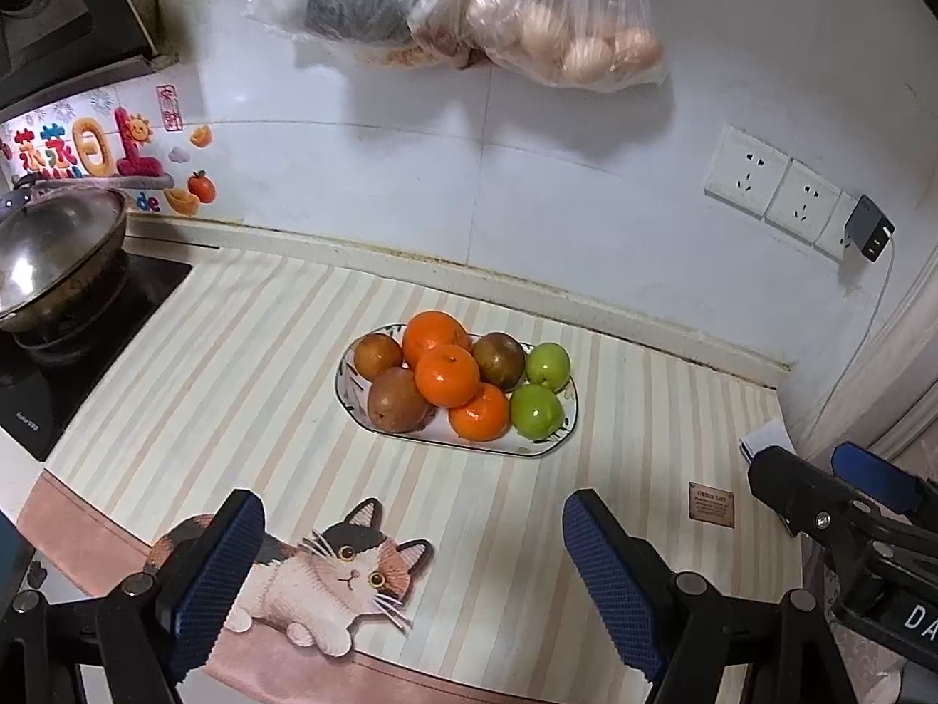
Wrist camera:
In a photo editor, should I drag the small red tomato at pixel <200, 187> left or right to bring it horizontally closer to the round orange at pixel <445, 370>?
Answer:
right
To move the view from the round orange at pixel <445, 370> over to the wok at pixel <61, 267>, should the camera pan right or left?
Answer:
left
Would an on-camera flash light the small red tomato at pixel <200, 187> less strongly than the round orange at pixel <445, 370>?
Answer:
yes
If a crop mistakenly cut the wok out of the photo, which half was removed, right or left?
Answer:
left
